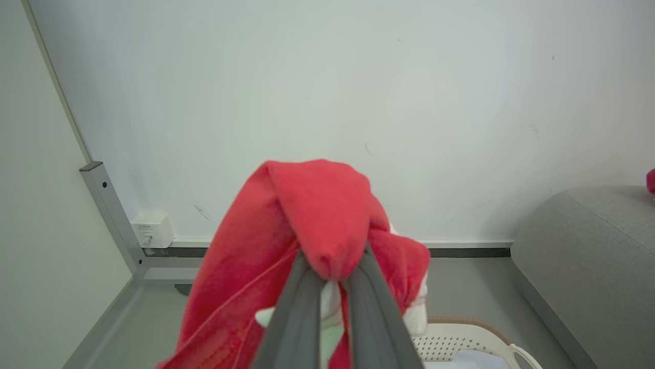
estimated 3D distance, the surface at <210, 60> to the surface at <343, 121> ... 32.7 cm.
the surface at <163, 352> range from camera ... 54.7 cm.
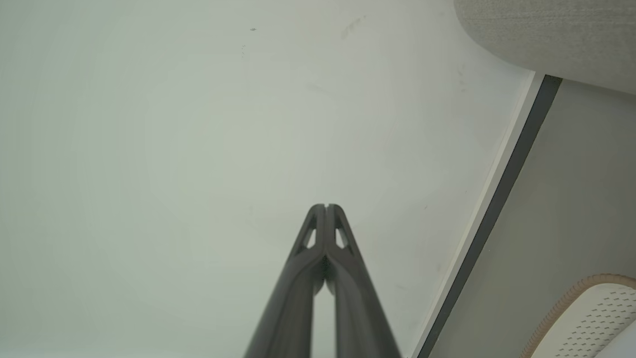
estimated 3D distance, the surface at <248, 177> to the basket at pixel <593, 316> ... 60.7 cm.
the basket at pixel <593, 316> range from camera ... 30.9 cm.
